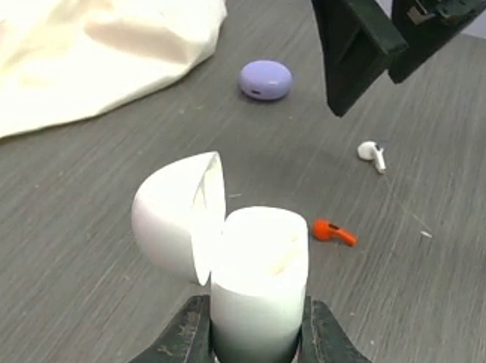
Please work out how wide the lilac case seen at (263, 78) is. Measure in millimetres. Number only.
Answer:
48
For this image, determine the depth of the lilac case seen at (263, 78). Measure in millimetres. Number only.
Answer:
534
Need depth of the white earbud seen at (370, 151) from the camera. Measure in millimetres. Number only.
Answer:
484
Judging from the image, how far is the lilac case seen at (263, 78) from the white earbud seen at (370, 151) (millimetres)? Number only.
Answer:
125
